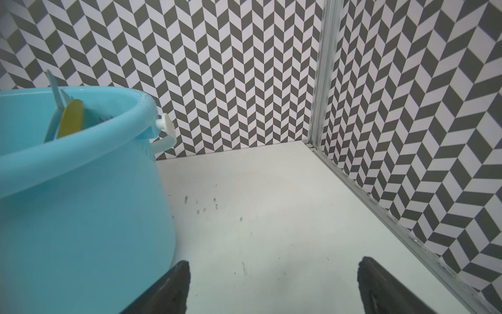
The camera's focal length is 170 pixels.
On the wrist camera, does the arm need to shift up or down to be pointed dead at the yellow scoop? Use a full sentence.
For the jaws to point directly at the yellow scoop, the camera frame direction is up.

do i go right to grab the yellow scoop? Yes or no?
no

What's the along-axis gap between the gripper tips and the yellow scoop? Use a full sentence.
The axial distance from the jaws to the yellow scoop is 10.7 cm.

